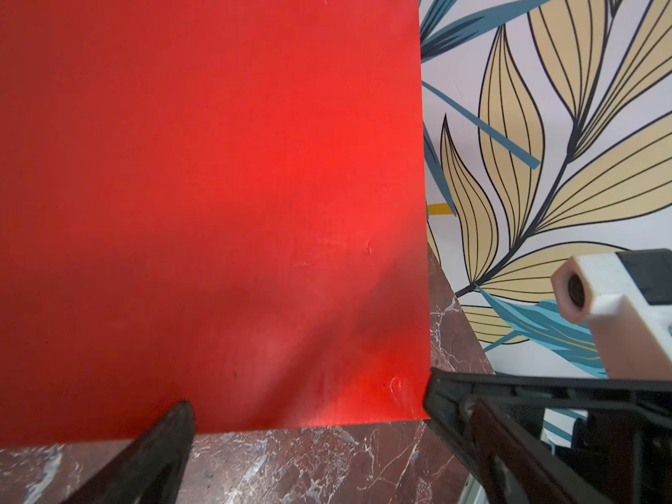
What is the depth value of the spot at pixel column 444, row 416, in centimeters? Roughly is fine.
11
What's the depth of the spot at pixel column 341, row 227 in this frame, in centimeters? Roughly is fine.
13
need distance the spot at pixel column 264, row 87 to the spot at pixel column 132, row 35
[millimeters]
57
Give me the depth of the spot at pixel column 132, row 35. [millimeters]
119
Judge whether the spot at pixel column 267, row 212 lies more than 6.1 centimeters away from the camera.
Yes.
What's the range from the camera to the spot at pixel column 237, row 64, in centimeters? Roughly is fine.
13
